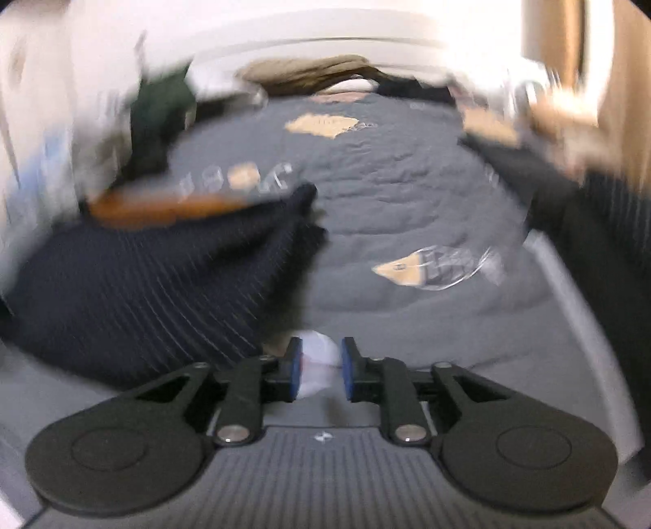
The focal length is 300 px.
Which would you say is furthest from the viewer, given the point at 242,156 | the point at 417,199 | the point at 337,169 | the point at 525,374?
the point at 242,156

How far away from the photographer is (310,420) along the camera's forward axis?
0.603 feet

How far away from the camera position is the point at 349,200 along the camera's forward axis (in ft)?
1.34

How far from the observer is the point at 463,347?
217 mm

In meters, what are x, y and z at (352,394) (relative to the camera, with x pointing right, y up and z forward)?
(0.010, -0.039, 0.092)

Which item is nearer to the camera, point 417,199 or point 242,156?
point 417,199

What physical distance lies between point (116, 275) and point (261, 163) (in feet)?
1.19

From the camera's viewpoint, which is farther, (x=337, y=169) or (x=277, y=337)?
(x=337, y=169)

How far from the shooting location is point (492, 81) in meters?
1.31

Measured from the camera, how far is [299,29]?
1.25m

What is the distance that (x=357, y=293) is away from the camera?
0.27 meters

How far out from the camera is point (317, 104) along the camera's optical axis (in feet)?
3.23

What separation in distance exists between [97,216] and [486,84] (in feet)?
6.27

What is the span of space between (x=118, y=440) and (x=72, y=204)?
0.70 metres

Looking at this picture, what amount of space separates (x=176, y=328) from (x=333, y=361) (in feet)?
0.39

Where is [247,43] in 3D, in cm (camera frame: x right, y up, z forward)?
(-41.9, 129.0, 130.2)

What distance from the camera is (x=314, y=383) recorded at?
0.20 m

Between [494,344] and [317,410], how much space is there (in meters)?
0.15

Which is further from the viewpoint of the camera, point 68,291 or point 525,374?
point 68,291

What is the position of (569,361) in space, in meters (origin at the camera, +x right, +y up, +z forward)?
(0.215, -0.076, 0.190)

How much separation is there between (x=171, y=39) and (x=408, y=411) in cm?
217.8

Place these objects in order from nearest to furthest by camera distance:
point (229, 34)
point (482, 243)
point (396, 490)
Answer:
point (396, 490), point (482, 243), point (229, 34)

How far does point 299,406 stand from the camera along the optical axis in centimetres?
19.2
